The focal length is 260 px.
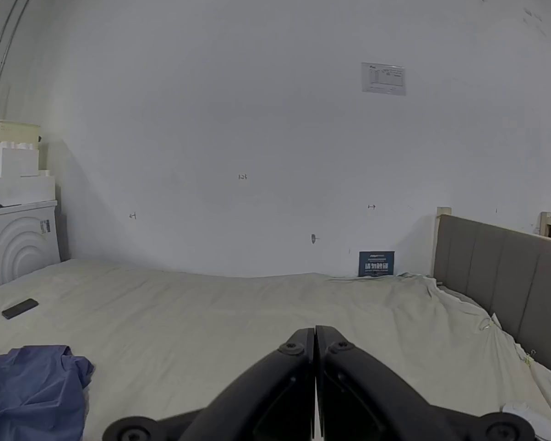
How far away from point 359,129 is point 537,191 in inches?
47.17

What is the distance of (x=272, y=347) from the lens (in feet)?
2.056

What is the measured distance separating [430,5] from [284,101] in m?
1.066

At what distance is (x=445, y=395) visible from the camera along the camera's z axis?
0.366 meters

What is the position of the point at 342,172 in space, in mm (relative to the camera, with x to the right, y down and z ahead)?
(306, -222, 1161)

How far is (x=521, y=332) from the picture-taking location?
0.417 m

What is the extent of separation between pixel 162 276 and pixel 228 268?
0.332m

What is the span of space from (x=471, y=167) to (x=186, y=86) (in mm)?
1545

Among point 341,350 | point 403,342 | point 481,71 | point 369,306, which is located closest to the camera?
point 341,350

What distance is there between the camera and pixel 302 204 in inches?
47.37

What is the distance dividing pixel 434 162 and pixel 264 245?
3.066 feet

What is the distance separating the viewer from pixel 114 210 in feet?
4.411

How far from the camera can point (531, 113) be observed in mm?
944

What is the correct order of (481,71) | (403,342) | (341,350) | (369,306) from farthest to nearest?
1. (481,71)
2. (369,306)
3. (403,342)
4. (341,350)

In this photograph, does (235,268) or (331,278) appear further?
(235,268)

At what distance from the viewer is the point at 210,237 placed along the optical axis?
127.8cm

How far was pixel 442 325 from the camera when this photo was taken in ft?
2.013

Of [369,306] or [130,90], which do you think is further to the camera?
[130,90]

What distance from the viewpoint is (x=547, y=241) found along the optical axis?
1.269ft

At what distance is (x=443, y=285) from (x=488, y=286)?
0.313 meters

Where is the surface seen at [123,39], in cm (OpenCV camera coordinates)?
(-100.8, -109.6, 121.1)

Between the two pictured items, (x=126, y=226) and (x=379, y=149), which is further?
(x=126, y=226)

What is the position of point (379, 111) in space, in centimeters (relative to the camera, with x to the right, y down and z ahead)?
(48.1, -52.3, 110.0)
